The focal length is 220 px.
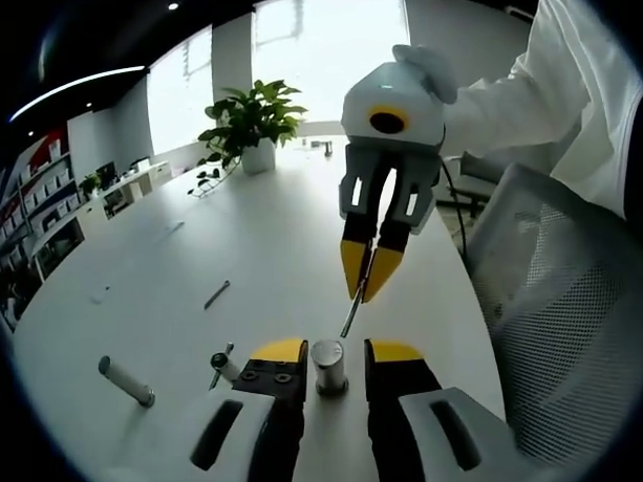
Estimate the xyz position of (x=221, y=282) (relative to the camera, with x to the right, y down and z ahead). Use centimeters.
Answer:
(-13.8, 5.7, 27.9)

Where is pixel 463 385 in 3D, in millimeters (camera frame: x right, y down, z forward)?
(122, 127, 132)

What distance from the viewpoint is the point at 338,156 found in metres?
0.94

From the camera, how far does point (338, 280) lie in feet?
0.88

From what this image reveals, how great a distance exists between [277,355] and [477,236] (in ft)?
1.01

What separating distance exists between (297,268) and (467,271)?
0.819 feet

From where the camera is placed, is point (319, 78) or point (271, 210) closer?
point (271, 210)

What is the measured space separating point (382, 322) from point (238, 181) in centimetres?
67.8

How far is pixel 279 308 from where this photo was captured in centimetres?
23.6

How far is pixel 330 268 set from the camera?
0.29 meters

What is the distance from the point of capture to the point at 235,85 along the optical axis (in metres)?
2.07

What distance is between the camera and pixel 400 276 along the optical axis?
10.45 inches

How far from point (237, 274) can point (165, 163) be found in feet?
10.91

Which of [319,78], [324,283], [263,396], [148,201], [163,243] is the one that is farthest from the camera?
[319,78]

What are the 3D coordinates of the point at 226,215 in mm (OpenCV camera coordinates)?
(-220, -59, 472)

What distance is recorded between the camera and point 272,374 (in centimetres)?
7.8

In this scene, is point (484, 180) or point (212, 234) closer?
point (212, 234)

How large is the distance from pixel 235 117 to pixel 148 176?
272.0 cm

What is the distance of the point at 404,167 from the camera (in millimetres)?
163

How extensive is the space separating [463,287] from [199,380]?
31.4cm

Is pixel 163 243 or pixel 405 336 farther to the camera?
pixel 163 243

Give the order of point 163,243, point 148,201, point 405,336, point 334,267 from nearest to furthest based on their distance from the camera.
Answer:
point 405,336, point 334,267, point 163,243, point 148,201

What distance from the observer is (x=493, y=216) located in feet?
0.77
